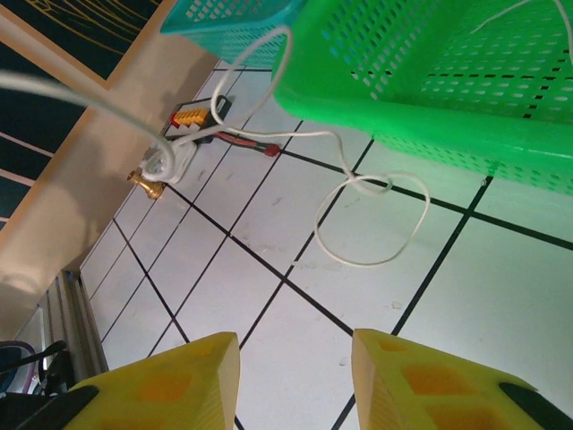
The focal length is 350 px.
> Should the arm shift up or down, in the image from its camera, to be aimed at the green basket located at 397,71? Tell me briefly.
Move up in the image.
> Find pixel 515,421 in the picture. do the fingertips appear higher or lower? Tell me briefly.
In the picture, the fingertips appear higher than pixel 515,421.
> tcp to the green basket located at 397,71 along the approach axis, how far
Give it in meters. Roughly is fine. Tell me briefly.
0.24 meters ahead.
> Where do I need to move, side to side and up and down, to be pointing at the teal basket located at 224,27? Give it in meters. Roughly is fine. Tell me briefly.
The move is 0.06 meters to the left and 0.09 meters up.
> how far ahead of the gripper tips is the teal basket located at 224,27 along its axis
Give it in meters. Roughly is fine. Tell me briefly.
0.30 meters more.
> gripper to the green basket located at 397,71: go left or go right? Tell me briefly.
I'm going with right.
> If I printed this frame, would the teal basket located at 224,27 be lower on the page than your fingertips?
No.
